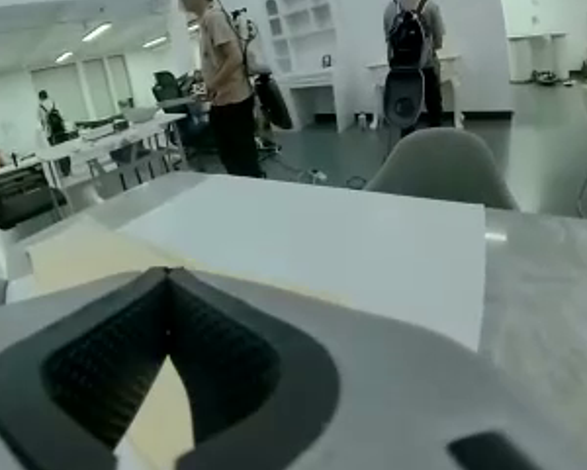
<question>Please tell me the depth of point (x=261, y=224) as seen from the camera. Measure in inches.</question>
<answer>Roughly 26.0 in.</answer>
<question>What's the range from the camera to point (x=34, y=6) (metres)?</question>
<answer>Roughly 1.795 m.</answer>
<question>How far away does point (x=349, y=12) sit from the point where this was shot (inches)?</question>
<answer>Roughly 124.2 in.</answer>
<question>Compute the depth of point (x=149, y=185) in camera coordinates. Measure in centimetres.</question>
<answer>Roughly 90.8 cm.</answer>
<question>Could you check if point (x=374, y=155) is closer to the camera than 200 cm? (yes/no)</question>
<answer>No.</answer>
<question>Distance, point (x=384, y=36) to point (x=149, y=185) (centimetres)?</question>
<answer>Roughly 352.5 cm.</answer>
